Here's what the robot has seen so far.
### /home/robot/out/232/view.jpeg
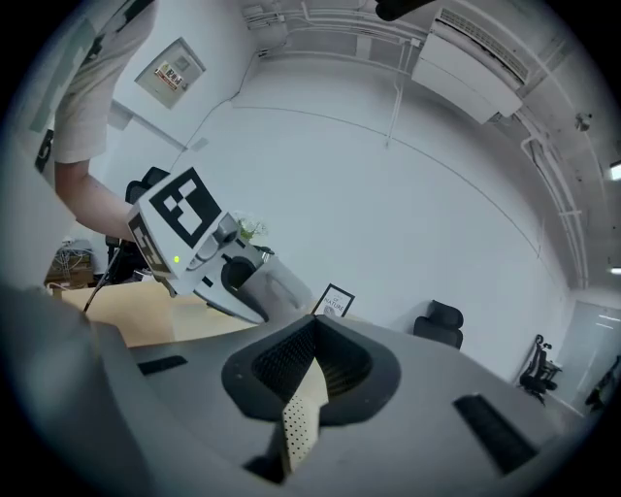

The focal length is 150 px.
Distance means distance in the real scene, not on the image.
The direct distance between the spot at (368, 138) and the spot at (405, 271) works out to 1.03 metres.
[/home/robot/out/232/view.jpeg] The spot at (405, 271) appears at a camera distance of 0.93 metres.
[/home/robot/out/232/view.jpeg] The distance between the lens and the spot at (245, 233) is 0.64 metres.
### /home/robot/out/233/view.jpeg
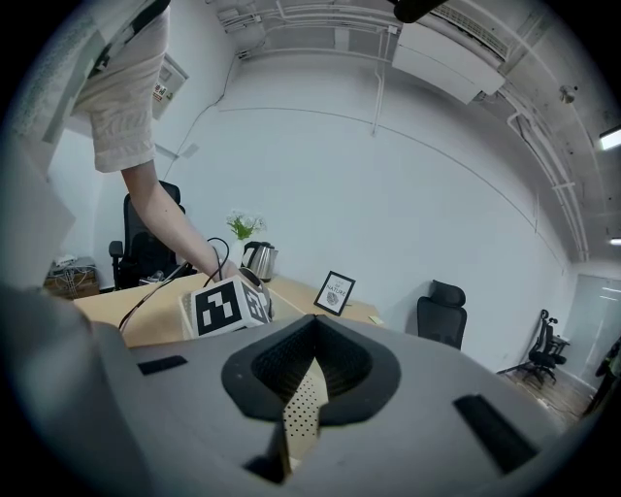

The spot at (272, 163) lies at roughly 1.05 metres from the camera.
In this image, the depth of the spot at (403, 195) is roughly 0.94 metres.
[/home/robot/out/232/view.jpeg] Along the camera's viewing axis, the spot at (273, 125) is 1.06 metres out.
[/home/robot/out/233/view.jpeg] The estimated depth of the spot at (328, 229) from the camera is 1.02 metres.
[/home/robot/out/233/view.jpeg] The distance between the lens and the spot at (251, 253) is 0.84 metres.
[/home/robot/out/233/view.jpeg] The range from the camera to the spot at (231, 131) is 1.10 metres.
